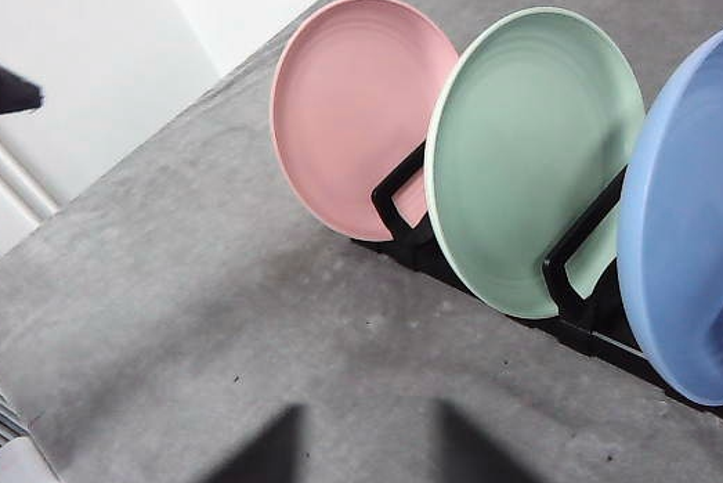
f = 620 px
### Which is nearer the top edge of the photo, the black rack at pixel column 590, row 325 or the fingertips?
The black rack at pixel column 590, row 325 is nearer the top of the photo than the fingertips.

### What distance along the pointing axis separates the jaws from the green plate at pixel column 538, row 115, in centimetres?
The gripper's remaining advance to be level with the green plate at pixel column 538, row 115 is 33.0 cm.

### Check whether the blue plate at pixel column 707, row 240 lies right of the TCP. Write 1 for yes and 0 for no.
1

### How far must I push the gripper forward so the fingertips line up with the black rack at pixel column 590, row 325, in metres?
Moving straight along its axis, the tool tip reaches the level of the black rack at pixel column 590, row 325 after 0.268 m.

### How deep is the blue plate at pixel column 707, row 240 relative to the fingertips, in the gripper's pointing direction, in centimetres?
The forward offset of the blue plate at pixel column 707, row 240 from the gripper's fingertips along the gripper's pointing direction is 23.3 cm.

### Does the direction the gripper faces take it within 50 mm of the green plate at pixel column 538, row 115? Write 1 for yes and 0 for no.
0

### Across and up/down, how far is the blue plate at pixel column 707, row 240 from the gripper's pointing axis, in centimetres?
In the tool frame, pointing the fingers straight at the blue plate at pixel column 707, row 240 calls for a shift of 19.2 cm right and 3.9 cm down.

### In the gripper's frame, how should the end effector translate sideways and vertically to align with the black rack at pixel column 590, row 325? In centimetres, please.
The alignment correction needed for the black rack at pixel column 590, row 325 in the gripper's frame is 14.8 cm right and 11.1 cm down.

